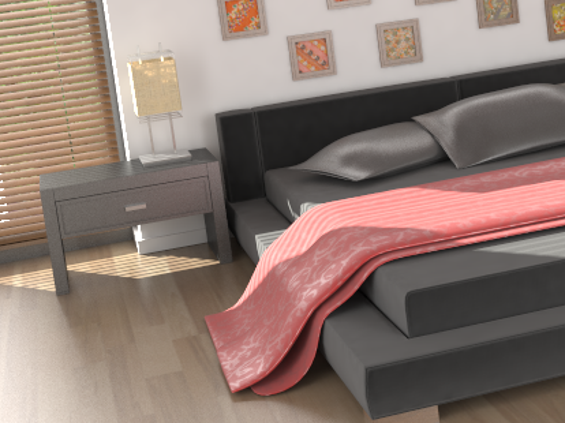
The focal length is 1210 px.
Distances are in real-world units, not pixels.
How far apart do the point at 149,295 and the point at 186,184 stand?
19.2 inches

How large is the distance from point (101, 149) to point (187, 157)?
0.72 meters

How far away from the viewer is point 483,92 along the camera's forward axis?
536cm

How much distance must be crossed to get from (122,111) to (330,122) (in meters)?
0.90

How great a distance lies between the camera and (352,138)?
482cm

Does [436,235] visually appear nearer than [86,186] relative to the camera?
Yes

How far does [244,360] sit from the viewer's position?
368 cm

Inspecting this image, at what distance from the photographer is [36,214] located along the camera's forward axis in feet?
18.2

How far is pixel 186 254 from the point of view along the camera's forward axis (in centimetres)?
527

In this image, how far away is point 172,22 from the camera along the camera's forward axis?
523 cm

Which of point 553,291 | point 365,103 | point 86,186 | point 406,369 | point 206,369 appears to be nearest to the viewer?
point 406,369

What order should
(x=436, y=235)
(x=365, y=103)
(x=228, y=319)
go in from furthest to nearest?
1. (x=365, y=103)
2. (x=228, y=319)
3. (x=436, y=235)

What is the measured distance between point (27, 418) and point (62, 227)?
1.35 m

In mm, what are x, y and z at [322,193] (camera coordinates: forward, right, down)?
(4591, 153, -71)

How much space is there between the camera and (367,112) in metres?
5.28

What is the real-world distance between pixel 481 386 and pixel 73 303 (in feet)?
6.87

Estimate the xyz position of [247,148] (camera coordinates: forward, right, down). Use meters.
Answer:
(5.21, -0.15, -0.27)

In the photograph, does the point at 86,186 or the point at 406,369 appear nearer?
the point at 406,369

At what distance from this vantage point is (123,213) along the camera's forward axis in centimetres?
491

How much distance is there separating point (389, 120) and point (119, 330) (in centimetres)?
163

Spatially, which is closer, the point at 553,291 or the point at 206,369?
the point at 553,291

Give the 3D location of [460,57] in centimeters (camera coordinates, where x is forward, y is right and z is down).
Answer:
(551, 82, -71)

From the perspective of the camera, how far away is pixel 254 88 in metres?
5.35
